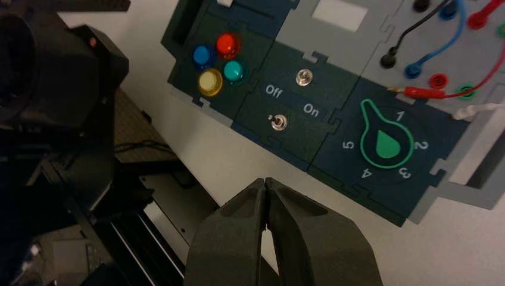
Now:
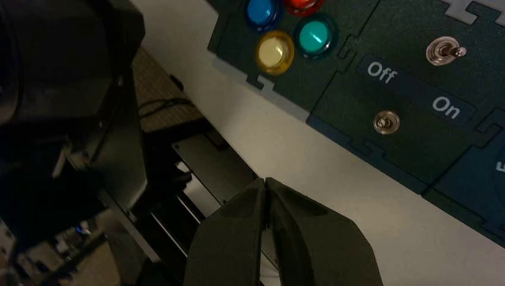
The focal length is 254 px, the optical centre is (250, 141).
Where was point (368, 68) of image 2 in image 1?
[266, 89]
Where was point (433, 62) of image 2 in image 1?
[300, 83]
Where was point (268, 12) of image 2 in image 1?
[206, 57]
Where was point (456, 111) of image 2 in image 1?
[316, 112]
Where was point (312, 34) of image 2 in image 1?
[232, 69]
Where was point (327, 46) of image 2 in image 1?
[241, 76]
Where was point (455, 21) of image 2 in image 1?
[308, 61]
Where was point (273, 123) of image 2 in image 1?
[219, 144]
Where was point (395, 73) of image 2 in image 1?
[281, 91]
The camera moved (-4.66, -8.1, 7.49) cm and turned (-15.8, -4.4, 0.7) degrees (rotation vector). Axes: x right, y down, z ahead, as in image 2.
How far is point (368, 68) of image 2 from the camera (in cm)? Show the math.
Match in image 1: (266, 89)
Lens distortion: small
With the camera's turn undone = (266, 89) rotated by (15.8, 4.4, -0.7) degrees = (287, 8)
Parallax in x = 287 − 368 = -81 px
Pixels from centre = 287 − 250 = 37 px
Depth = (focal length × move right − pixels from centre × move ahead) ÷ parallax = (254 × (-4.66) − 37 × 7.49) ÷ (-81) = (-1183.64 − 277.13) ÷ (-81) = -1460.77 ÷ (-81) = 18.0 cm
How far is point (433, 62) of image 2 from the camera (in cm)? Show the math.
Match in image 1: (300, 83)
Lens distortion: small
With the camera's turn undone = (300, 83) rotated by (15.8, 4.4, -0.7) degrees = (326, -1)
Parallax in x = 326 − 433 = -107 px
Pixels from centre = 326 − 250 = 76 px
Depth = (focal length × move right − pixels from centre × move ahead) ÷ parallax = (254 × (-4.66) − 76 × 7.49) ÷ (-107) = (-1183.64 − 569.24) ÷ (-107) = -1752.88 ÷ (-107) = 16.4 cm
